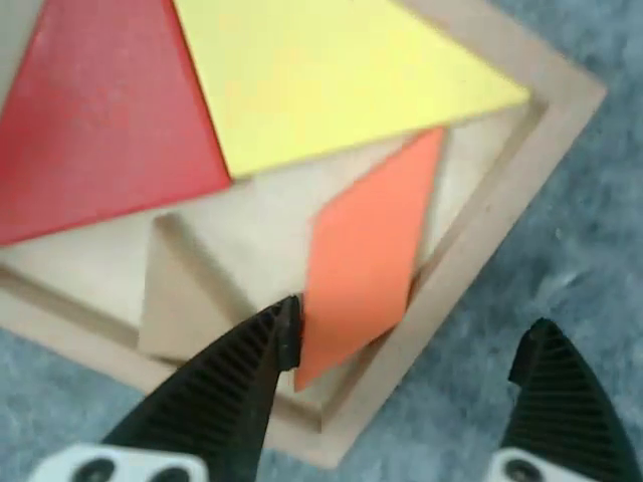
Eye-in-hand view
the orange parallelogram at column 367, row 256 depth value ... 11 cm
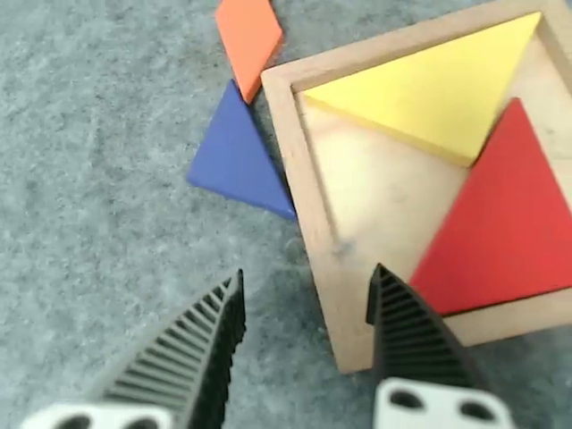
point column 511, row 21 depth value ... 16 cm
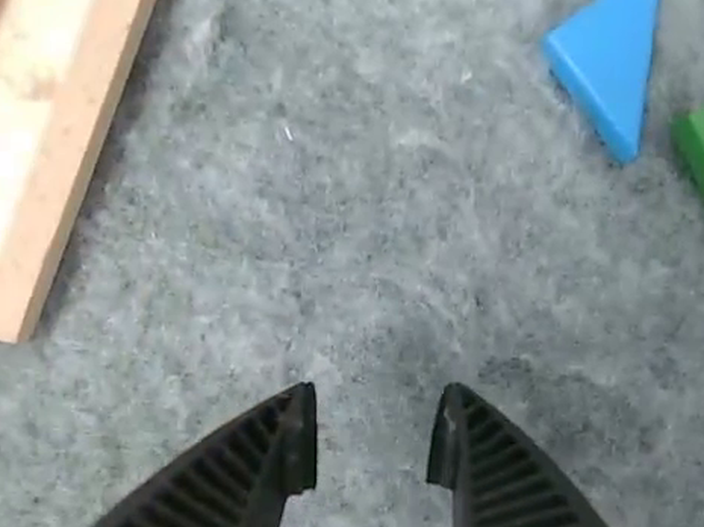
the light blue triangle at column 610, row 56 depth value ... 16 cm
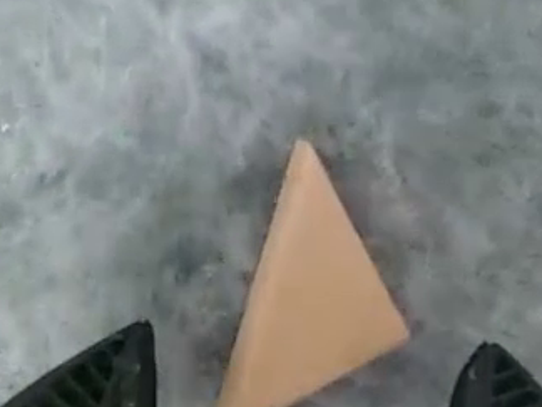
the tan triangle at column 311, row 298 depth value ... 11 cm
